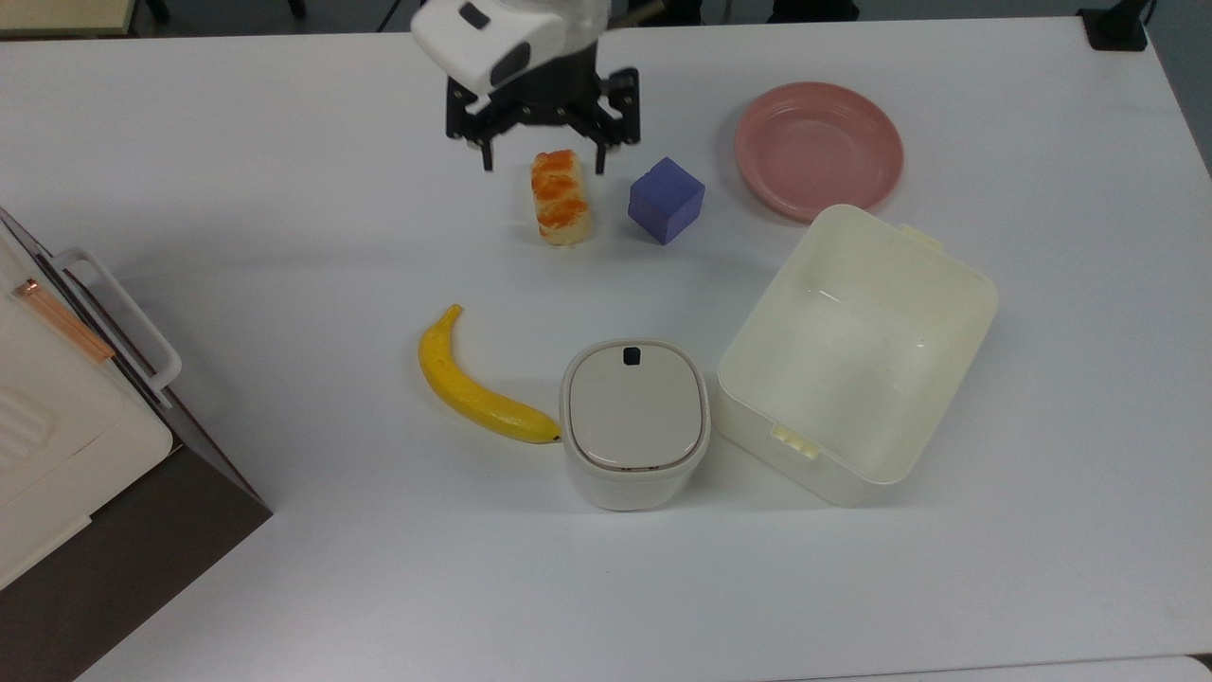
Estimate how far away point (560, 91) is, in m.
0.58
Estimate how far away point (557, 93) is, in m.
0.58
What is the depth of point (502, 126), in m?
0.65
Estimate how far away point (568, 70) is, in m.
0.57
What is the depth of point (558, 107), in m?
0.62
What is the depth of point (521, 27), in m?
0.51
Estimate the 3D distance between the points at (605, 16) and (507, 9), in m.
0.07
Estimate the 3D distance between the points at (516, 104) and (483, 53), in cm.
12.1
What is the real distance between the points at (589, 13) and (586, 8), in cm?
0.7
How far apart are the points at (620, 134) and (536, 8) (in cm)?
17.8
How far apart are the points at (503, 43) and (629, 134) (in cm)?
17.5
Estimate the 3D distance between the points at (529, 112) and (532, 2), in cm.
13.0
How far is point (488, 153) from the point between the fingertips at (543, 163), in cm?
5.0
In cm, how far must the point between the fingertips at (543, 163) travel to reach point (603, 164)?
5.2
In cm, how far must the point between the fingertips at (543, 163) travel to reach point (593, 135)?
6.8
